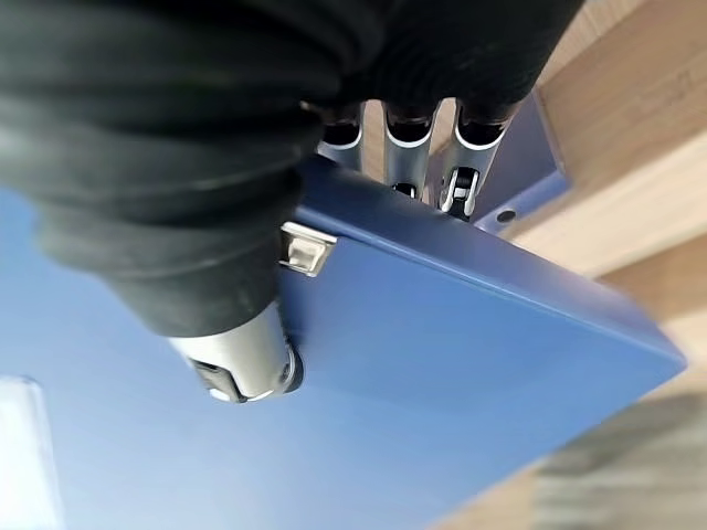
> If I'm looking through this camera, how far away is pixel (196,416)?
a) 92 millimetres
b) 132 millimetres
b
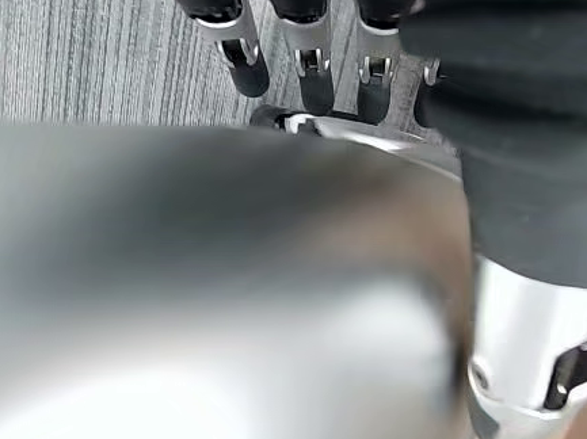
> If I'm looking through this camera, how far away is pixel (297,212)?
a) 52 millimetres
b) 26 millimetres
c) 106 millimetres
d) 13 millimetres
c
